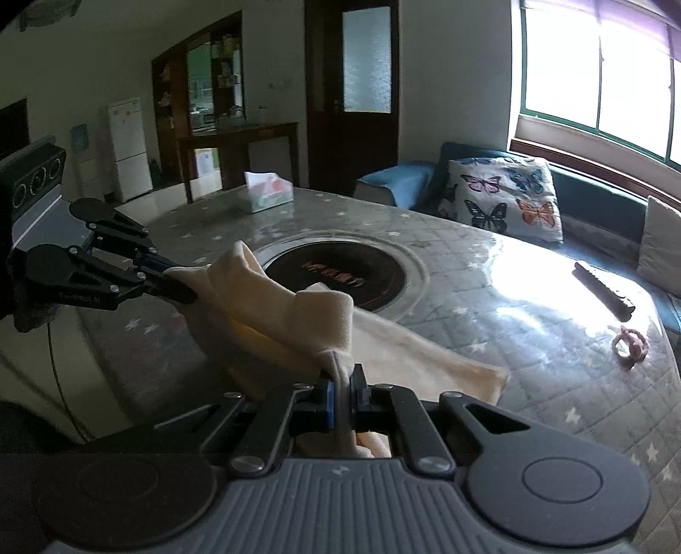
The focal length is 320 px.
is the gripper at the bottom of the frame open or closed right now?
It's closed on a piece of cream-colored cloth.
Along the viewing direction, how far away is the tabletop @ (468, 313), in mm?
about 409 mm
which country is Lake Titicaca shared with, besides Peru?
Lake Titicaca is shared between Peru and Bolivia.
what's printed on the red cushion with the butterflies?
The butterfly cushion is white, not red, and the print is butterflies in several colors.
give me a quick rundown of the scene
It's a living room with a large table under a grey quilted, star-patterned cover, and two grippers are holding a cream cloth over it. A tissue box, a dark remote and a pink hair tie-like loop are also on the table. Behind it are a blue sofa with cushions, a bright window, a dark wooden door and a white fridge.
